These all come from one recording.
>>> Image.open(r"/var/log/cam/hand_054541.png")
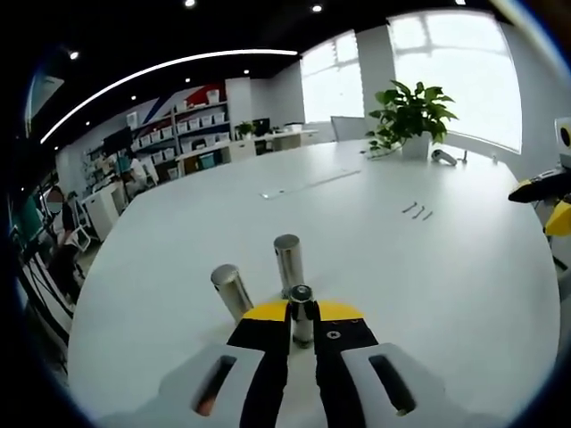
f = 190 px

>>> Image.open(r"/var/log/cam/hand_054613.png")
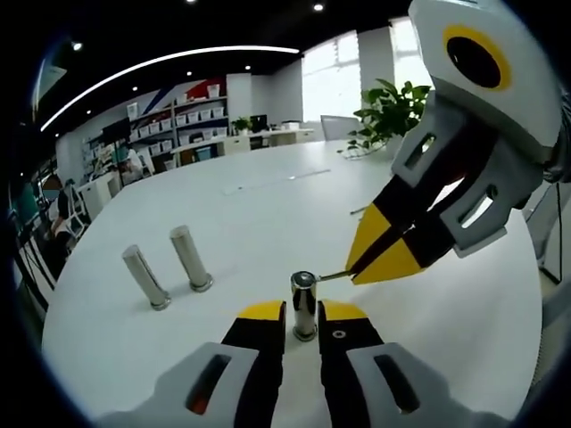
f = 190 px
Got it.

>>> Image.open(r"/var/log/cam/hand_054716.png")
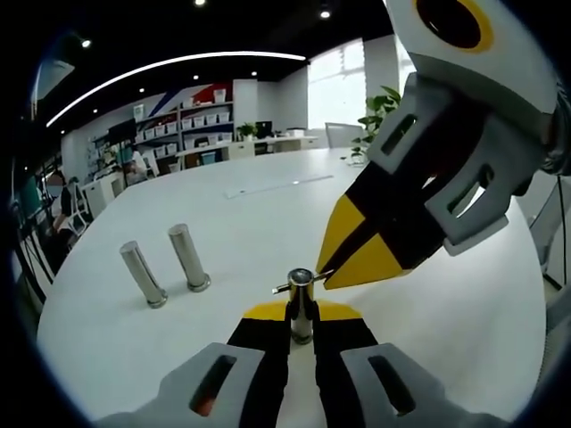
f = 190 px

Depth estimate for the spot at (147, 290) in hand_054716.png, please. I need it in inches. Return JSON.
{"result_in": 4.9}
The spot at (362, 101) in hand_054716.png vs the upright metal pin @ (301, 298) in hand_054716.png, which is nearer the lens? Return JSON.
{"result": "upright metal pin @ (301, 298) in hand_054716.png"}
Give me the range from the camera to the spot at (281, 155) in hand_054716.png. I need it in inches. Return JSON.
{"result_in": 37.0}
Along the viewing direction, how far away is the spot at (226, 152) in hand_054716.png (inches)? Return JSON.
{"result_in": 106.0}
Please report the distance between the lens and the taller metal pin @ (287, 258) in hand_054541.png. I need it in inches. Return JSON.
{"result_in": 5.5}
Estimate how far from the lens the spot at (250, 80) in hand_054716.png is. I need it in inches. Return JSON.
{"result_in": 167.2}
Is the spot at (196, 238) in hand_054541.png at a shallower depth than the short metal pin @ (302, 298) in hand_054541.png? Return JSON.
{"result": false}
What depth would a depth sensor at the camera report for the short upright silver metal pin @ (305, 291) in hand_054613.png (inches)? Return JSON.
{"result_in": 3.7}
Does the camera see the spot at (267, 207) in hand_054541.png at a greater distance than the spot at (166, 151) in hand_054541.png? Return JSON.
{"result": false}
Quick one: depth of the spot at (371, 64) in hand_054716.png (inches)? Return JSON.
{"result_in": 80.6}
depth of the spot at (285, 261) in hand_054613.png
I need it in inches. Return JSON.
{"result_in": 7.9}
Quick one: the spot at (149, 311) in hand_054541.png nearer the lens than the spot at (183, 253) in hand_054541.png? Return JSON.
{"result": true}
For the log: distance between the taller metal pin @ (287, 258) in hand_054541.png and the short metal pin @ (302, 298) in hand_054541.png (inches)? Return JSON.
{"result_in": 1.7}
